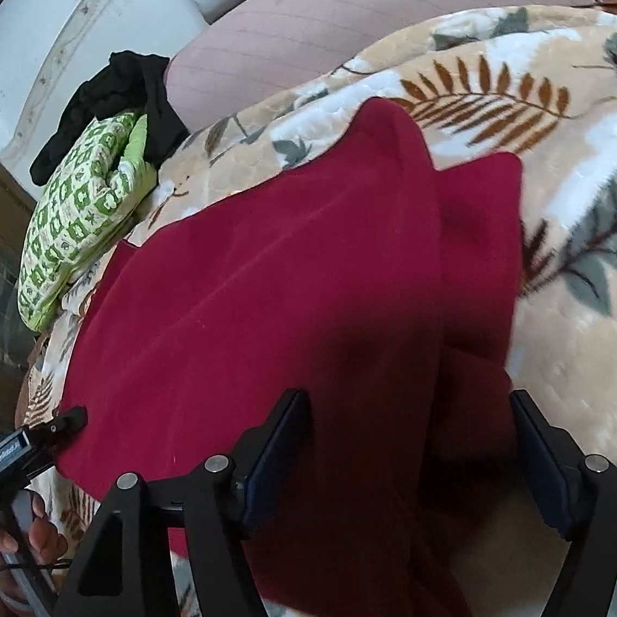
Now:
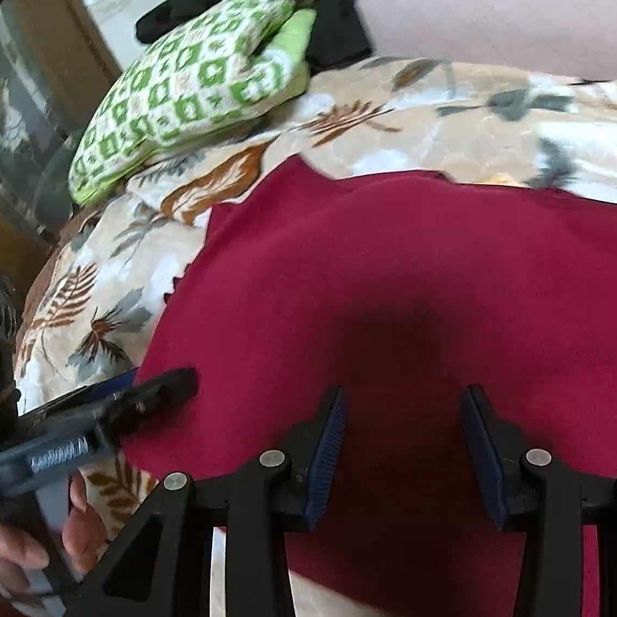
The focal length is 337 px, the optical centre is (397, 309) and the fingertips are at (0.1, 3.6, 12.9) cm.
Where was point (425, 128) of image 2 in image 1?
[202, 181]
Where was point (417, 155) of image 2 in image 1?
[203, 203]
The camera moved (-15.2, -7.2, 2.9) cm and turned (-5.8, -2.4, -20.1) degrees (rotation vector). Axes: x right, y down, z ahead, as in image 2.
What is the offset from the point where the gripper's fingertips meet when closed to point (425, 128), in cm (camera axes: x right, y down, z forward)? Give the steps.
Same point in image 1: (202, 181)
Lens distortion: too large to triangulate
Estimated depth ≈ 25.2 cm
Right of the camera ≈ 2.3 cm
Down from the camera ≈ -15.1 cm
Offset = (right, down, depth) - fingertips = (2.3, -15.1, 25.2) - (0.1, 3.6, 12.9) = (2.2, -18.7, 12.3) cm
Between the fingers? no
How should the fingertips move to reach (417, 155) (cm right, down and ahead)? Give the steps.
Same point in image 1: (203, 203)
Lens distortion: too large to triangulate
Estimated depth ≈ 25.7 cm
Right of the camera ≈ 1.6 cm
Down from the camera ≈ -12.7 cm
Offset = (right, down, depth) - fingertips = (1.6, -12.7, 25.7) - (0.1, 3.6, 12.9) = (1.5, -16.3, 12.8) cm
Between the fingers? no
